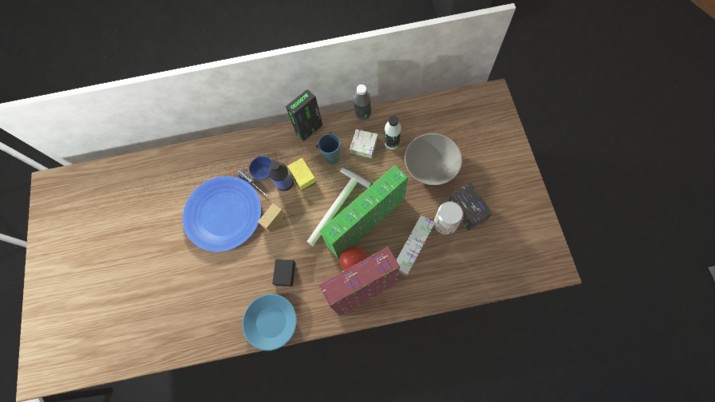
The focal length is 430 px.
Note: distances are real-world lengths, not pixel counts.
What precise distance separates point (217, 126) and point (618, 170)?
1.928m

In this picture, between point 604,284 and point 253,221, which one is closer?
point 253,221

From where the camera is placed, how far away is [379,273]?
1.018m

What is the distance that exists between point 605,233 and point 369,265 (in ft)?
5.093

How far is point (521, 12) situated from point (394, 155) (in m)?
1.674

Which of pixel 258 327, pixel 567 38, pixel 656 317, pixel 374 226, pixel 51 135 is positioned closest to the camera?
pixel 258 327

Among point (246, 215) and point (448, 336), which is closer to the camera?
point (246, 215)

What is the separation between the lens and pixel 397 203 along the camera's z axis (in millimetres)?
1357

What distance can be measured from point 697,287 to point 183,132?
233.5 cm

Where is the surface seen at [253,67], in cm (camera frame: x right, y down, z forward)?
(-33.3, -42.7, 136.7)

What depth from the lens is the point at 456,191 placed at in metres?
1.307

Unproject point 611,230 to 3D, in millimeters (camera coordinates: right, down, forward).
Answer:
(1223, 144, 2057)

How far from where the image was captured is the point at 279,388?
6.212ft

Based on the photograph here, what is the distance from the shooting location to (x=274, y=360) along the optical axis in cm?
193.4

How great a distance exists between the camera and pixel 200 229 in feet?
4.504

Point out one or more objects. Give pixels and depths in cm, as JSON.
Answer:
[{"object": "hammer", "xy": [339, 200], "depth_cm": 136.4}, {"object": "bowl", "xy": [432, 159], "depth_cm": 142.0}, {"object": "box", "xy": [365, 211], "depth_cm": 117.8}, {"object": "sponge", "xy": [302, 174], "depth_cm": 138.5}]

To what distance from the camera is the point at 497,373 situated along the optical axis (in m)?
1.871

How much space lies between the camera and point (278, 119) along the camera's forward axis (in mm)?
1674
